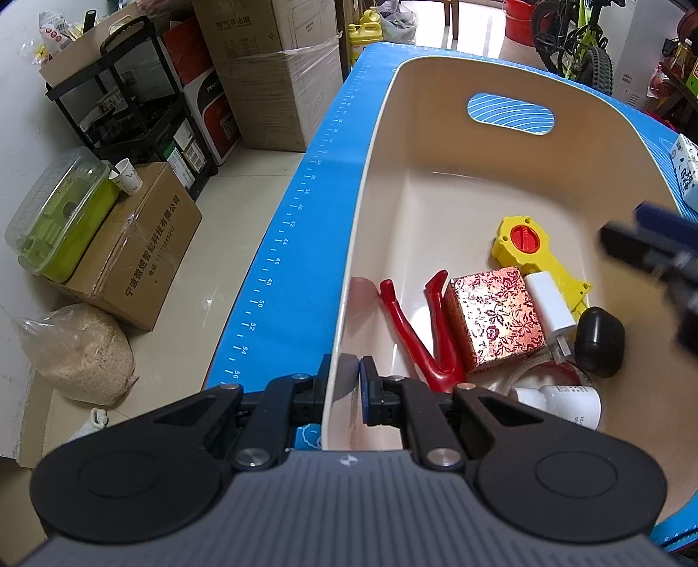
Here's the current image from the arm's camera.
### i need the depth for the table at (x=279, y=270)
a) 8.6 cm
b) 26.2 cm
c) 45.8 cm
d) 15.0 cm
b

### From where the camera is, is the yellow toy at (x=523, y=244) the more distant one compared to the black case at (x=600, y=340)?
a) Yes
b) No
a

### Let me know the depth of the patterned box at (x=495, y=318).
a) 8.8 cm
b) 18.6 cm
b

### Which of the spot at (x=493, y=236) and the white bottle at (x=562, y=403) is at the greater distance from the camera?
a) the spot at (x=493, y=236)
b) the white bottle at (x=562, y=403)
a

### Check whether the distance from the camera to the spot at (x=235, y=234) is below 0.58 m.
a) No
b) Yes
a

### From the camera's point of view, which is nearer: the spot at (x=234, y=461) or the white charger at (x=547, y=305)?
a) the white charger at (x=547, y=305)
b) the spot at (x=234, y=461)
b

